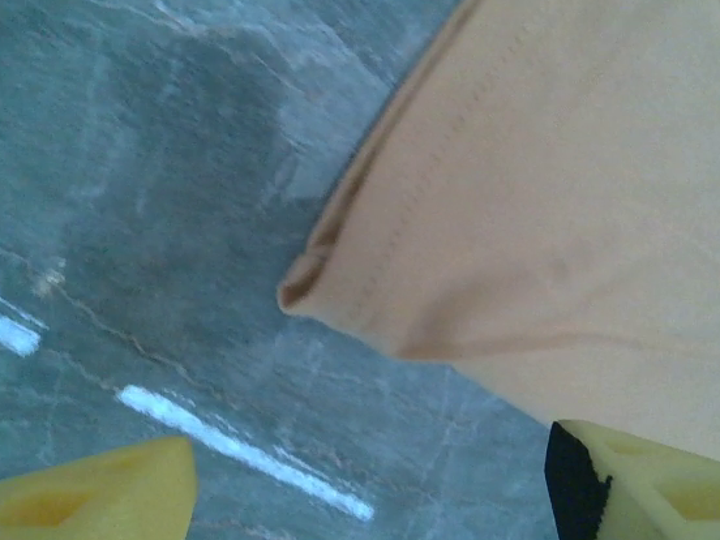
Give me the depth of the surface at (659,457). In cm, please.
Answer:
I'd say 7.1 cm.
How far into the scene is the surface at (33,282), counting from the camera in cm?
Answer:
About 10.2 cm from the camera.
How far back from the lens is the surface at (108,418) in cm?
Answer:
I'd estimate 11.5 cm.
distance camera the surface at (487,260)
In cm, please.
Answer:
It's roughly 12.9 cm from the lens.
Please tell me the depth of the surface at (472,91) as seen from the camera. In cm, please.
Answer:
Close to 11.5 cm.
From where this photo was taken, how far away is the surface at (440,441) in cm?
Answer:
Close to 14.2 cm.
what depth is the surface at (716,71) at
In cm, please.
Answer:
Looks like 13.2 cm.
